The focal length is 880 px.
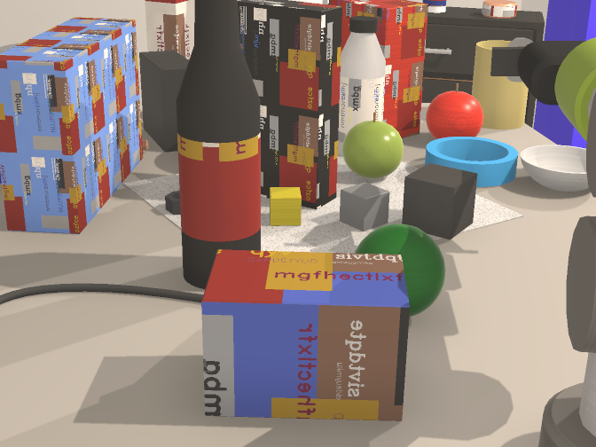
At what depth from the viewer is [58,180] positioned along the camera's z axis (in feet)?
2.416

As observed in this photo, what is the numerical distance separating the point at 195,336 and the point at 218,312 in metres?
0.118

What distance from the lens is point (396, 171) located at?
3.003 feet

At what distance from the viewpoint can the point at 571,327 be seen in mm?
435

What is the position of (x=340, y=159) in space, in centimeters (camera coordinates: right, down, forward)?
(4.6, -7.0, 95.1)

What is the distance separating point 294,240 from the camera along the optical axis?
745 mm

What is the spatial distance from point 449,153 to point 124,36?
14.19 inches

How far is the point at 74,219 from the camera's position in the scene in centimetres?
74.9

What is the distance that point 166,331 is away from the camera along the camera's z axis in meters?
0.602

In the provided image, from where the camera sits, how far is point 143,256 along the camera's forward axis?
714mm

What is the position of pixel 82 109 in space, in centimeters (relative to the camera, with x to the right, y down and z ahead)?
(-18.1, -9.6, 74.3)

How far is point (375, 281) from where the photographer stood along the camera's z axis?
19.89 inches

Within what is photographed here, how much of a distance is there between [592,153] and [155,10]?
0.668 metres

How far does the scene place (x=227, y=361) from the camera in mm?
496

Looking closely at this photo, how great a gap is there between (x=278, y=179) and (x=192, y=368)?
299 mm

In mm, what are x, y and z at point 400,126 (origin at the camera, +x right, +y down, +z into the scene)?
(120, -114, 1021)

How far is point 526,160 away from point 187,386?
0.471 m
